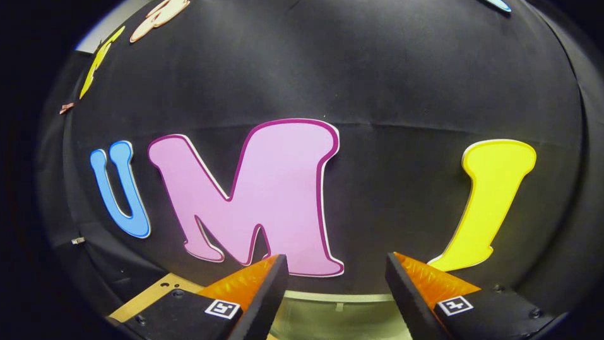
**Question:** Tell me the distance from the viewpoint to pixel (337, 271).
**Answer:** approximately 305 mm

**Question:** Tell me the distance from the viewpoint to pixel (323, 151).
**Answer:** approximately 244 mm

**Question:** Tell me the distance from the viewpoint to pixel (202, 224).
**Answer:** approximately 328 mm

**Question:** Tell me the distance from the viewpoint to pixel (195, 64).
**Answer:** approximately 249 mm

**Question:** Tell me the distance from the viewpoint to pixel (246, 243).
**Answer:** approximately 321 mm

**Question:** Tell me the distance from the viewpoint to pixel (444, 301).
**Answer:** approximately 54 mm

